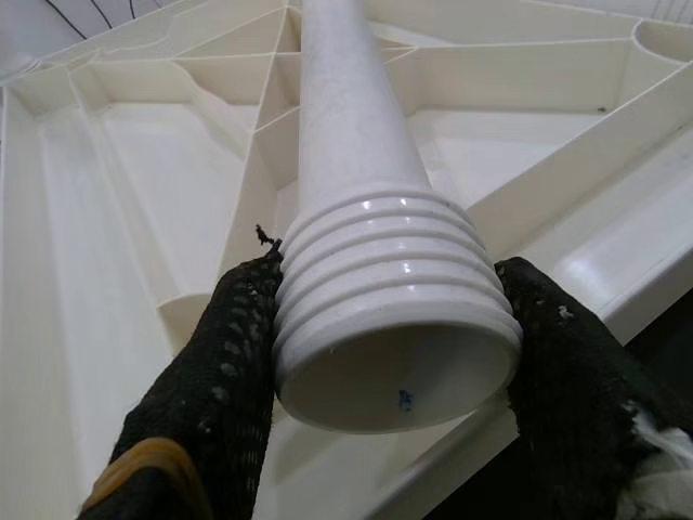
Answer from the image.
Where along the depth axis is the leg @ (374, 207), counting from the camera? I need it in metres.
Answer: 0.079 m
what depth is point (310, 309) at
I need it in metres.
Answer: 0.070 m
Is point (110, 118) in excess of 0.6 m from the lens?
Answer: no
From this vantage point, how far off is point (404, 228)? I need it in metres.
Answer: 0.074 m
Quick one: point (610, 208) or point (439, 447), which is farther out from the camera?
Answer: point (610, 208)
